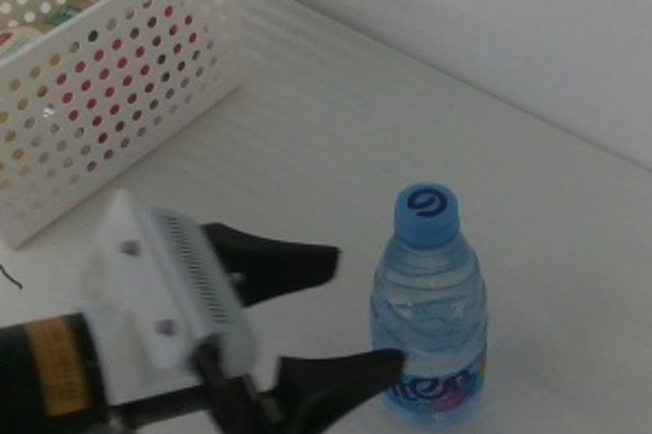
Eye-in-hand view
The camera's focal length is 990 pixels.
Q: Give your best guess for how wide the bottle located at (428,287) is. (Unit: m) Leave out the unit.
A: 0.061
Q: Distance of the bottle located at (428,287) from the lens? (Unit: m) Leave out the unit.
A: 0.501
